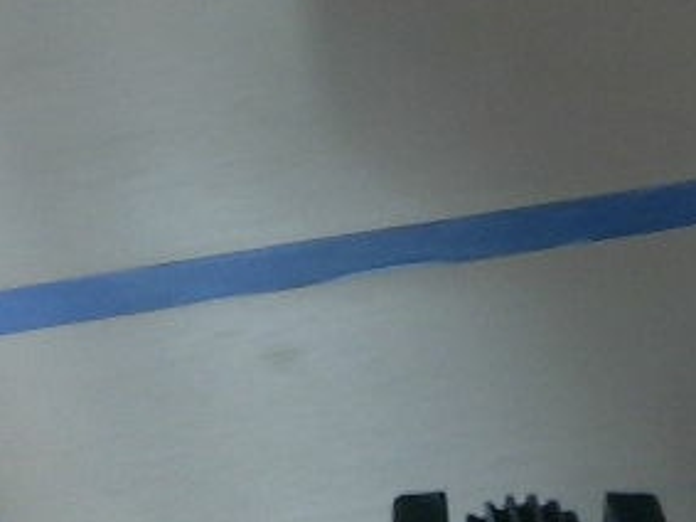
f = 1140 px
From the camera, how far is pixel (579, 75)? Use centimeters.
21.4 centimeters
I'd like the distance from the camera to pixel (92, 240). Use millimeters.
235 millimeters
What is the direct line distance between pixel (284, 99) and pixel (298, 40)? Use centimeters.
1.2 centimeters
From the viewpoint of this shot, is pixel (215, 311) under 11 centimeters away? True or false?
false
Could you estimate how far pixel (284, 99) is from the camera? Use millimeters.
220 millimeters
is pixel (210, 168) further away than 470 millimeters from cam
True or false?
false
